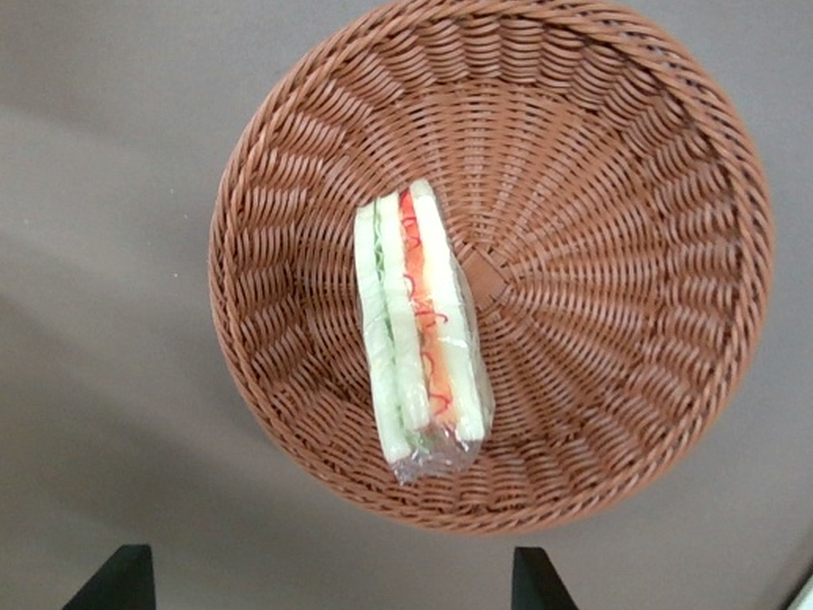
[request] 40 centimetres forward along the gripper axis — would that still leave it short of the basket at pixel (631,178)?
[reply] no
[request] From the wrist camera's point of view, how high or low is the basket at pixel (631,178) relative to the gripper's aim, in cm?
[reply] Nudge it 12.2 centimetres up.
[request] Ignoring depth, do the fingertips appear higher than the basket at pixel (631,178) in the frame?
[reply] No.
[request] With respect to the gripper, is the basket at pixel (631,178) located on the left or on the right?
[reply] Pretty sure it's right.
